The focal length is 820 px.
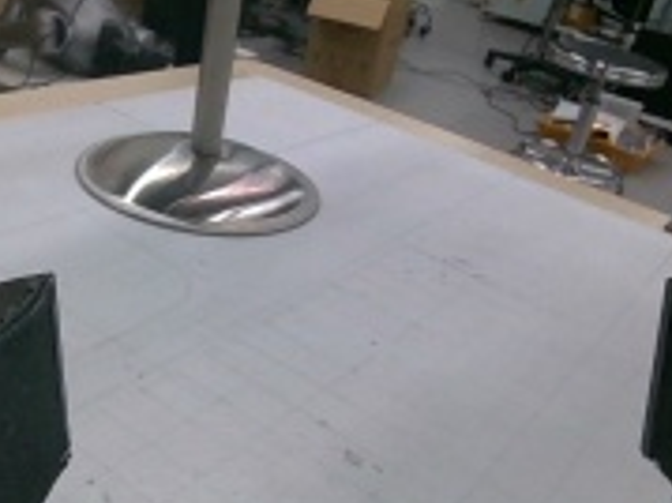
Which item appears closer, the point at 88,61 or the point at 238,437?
the point at 238,437

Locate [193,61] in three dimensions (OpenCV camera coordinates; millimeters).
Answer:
(-449, -590, 2532)

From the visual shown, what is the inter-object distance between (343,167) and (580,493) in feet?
1.024

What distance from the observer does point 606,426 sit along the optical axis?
35.4cm

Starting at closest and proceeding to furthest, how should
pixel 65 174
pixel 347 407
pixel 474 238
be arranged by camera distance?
pixel 347 407 < pixel 65 174 < pixel 474 238

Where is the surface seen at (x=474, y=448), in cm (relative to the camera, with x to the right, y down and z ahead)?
(5.4, 7.7, 32.0)

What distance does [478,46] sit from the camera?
3.866 metres

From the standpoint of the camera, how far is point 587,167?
2436 mm

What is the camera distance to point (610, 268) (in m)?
0.510

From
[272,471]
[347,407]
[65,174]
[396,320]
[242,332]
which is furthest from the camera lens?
[65,174]

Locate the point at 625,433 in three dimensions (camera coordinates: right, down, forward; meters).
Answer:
(0.122, 0.078, 0.352)

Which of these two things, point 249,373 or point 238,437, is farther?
point 249,373

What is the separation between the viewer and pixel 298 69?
3.074 m

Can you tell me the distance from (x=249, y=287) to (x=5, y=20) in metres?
2.273

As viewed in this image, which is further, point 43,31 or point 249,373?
point 43,31

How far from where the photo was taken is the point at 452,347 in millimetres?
384

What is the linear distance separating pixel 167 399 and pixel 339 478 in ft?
0.235

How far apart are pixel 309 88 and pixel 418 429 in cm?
52.0

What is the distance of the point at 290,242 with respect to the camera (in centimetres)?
44.7

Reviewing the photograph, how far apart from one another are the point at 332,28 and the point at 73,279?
2.588 metres

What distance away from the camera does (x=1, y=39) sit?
2341mm

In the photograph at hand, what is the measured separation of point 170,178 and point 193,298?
115 millimetres

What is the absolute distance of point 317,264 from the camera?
16.91 inches
